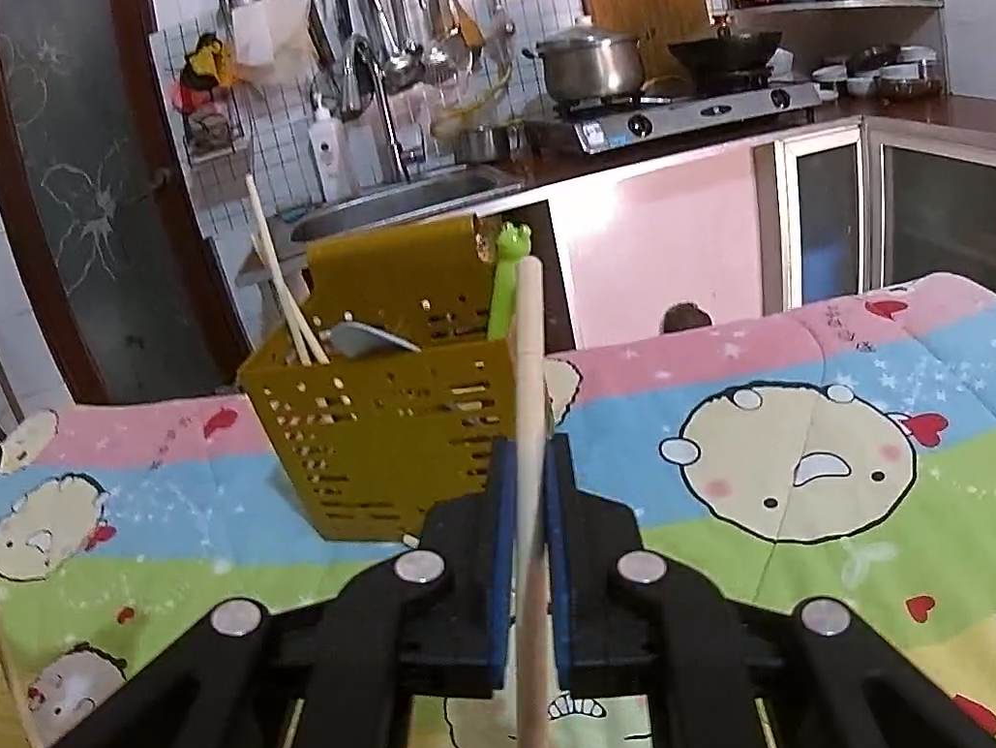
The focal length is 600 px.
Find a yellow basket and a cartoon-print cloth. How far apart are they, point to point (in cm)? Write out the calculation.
Yellow basket: pixel (376, 439), depth ≈ 29.9 cm
Cartoon-print cloth: pixel (919, 452), depth ≈ 27.9 cm
Difference in the image plane ≈ 30.3 cm
Depth difference = 29.9 − 27.9 = 2.0 cm
Distance = √(difference in the image plane² + depth difference²) = √(30.3² + 2.0²) = 30.4 cm
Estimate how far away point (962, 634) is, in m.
0.172
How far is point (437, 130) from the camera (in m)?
1.537
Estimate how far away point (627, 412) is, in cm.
39.1
